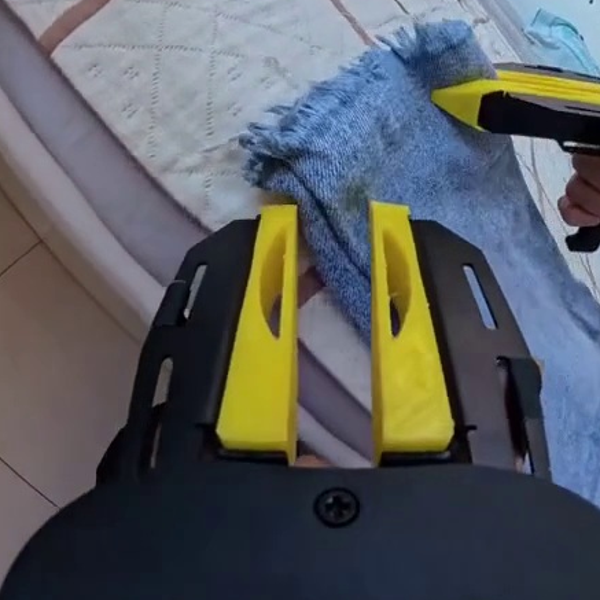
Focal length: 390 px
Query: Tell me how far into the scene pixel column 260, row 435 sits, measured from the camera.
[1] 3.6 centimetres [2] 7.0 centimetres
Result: [2] 7.0 centimetres
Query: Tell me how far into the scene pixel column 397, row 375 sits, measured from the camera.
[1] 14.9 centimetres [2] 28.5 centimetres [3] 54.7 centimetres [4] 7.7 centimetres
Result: [4] 7.7 centimetres
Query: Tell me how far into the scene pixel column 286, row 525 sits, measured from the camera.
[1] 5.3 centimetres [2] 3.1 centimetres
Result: [1] 5.3 centimetres
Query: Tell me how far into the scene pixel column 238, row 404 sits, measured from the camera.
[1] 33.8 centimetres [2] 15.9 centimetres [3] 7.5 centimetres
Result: [3] 7.5 centimetres
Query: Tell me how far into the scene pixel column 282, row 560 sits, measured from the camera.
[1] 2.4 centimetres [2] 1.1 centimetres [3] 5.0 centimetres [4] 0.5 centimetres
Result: [3] 5.0 centimetres
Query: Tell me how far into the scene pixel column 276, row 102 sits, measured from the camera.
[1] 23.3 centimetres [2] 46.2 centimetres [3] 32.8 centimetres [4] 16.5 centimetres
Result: [1] 23.3 centimetres
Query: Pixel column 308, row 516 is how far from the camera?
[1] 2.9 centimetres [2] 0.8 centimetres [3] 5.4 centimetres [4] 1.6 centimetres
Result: [3] 5.4 centimetres
